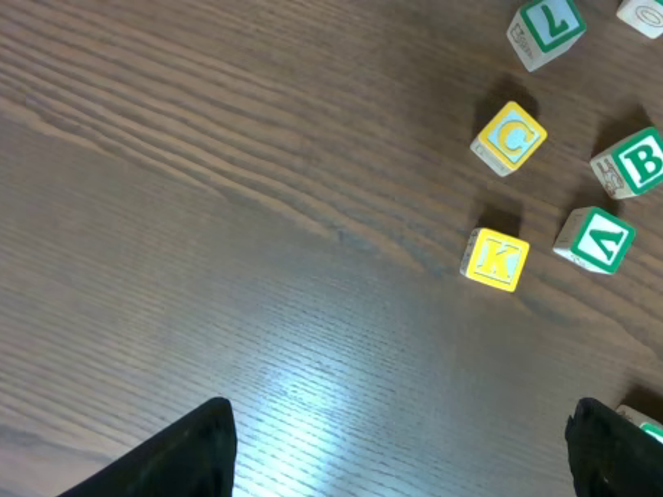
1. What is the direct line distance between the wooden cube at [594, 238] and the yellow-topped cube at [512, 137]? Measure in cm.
7.5
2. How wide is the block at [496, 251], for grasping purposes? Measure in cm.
3.4
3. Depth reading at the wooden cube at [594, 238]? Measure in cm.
26.9
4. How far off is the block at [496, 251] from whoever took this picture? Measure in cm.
26.9
